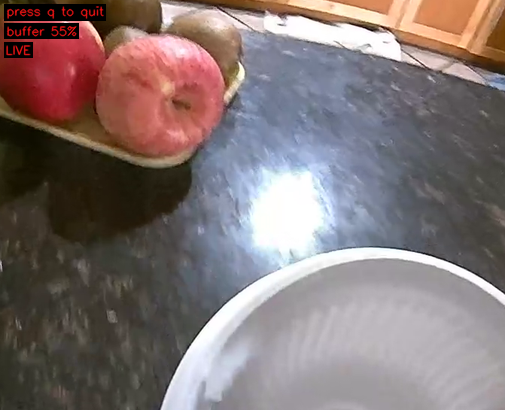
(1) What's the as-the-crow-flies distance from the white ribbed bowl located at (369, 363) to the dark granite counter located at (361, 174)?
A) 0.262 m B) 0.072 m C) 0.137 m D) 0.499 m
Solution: A
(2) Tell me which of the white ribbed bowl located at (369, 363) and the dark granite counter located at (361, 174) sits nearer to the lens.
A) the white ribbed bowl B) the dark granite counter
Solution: A
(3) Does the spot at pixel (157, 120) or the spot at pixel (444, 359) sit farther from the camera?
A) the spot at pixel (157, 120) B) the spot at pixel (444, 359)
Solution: A
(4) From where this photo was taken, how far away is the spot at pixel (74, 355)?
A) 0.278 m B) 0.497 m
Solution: A
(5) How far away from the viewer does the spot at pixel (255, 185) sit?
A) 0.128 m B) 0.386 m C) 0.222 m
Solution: B
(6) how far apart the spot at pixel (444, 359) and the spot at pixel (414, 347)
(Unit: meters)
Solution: 0.011 m.
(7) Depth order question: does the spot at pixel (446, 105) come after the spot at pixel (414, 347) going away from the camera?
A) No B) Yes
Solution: B
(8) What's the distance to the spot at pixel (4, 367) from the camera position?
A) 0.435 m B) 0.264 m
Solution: B
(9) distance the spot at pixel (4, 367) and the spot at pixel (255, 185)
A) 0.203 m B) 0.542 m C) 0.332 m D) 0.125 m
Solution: A
